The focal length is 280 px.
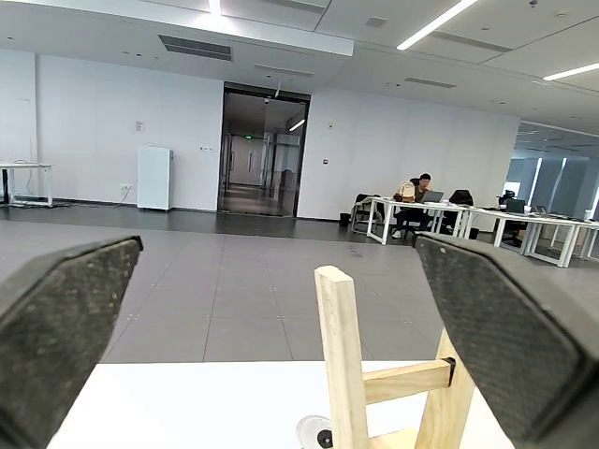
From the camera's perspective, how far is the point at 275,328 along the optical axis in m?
1.902

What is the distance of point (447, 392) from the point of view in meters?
0.251

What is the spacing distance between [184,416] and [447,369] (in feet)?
0.983

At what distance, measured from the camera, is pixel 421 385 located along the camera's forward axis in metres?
0.243

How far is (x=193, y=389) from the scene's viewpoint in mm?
382

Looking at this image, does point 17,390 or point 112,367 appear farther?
point 112,367

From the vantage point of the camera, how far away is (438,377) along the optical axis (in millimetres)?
247

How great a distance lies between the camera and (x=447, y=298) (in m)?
0.078

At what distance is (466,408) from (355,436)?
0.373 ft

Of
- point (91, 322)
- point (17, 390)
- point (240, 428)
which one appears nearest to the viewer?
point (17, 390)

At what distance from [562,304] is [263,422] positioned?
1.240 feet

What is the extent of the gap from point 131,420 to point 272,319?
1.722 metres

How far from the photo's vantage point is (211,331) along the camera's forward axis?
1802 mm

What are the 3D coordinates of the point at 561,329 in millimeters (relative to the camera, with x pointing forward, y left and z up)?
(46, -44, -16)

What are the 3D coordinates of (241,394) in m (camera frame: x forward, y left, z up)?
(0.385, 0.069, -0.219)

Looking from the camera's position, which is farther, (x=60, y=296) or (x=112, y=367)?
(x=112, y=367)

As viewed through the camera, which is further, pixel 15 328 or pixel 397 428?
pixel 397 428

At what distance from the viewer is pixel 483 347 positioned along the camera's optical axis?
0.065 metres

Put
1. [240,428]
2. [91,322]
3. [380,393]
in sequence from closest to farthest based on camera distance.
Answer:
1. [91,322]
2. [380,393]
3. [240,428]

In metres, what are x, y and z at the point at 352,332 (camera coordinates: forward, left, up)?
(0.197, -0.042, -0.069)

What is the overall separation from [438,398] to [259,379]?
0.247m

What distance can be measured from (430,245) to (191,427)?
1.203ft

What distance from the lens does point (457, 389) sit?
248 mm
